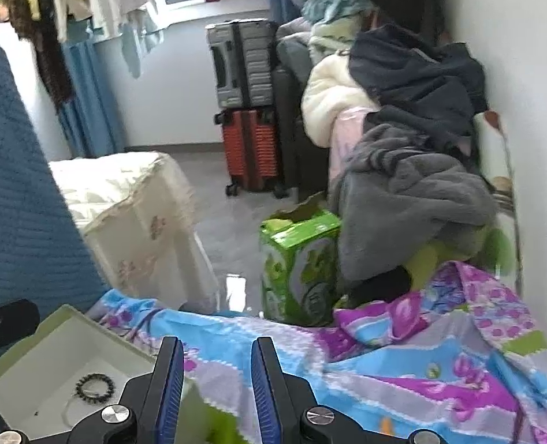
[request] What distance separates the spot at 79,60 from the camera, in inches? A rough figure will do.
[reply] 77 in.
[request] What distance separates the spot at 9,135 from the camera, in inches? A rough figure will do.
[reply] 15 in.
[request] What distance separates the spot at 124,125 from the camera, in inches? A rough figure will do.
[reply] 95 in.
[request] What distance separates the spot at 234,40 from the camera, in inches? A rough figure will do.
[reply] 54 in.
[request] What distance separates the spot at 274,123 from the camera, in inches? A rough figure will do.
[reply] 61 in.
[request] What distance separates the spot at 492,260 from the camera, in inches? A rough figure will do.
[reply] 27 in.
